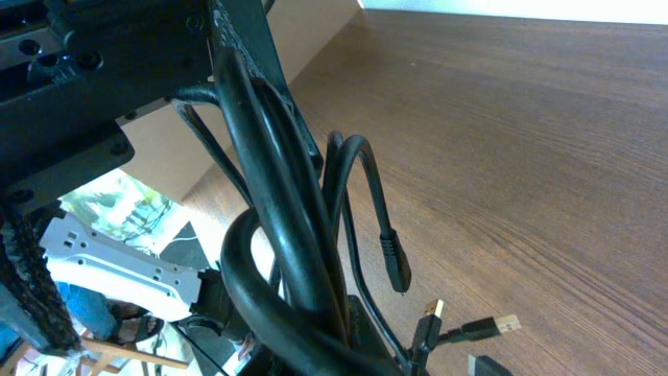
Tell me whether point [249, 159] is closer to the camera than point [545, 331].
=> Yes.
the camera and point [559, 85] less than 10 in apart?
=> No.
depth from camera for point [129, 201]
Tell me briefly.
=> About 88.7 in.
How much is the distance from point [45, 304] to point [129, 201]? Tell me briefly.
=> roughly 98.0 in
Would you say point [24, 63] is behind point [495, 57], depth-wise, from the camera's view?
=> No.
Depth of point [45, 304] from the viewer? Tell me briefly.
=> Somewhere near 4.1 in.
